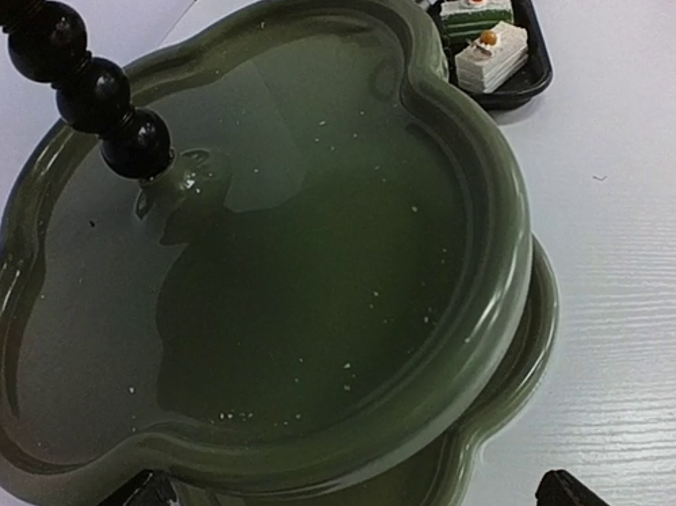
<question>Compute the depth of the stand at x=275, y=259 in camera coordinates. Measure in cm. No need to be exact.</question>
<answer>Maybe 13 centimeters.</answer>
